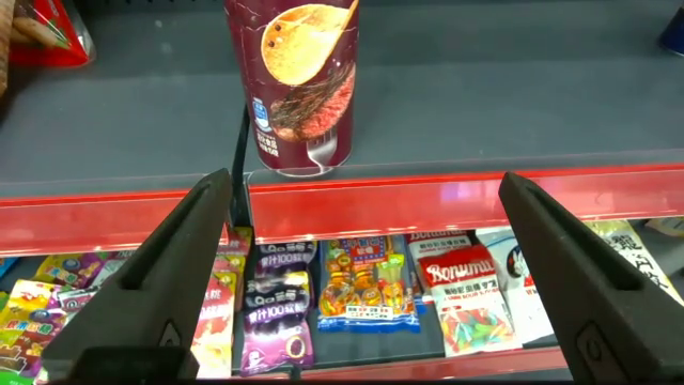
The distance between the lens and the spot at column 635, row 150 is 23.5 cm.
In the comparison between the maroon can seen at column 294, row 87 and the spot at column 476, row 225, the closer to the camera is the maroon can seen at column 294, row 87.
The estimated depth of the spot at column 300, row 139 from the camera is 19.1 cm.
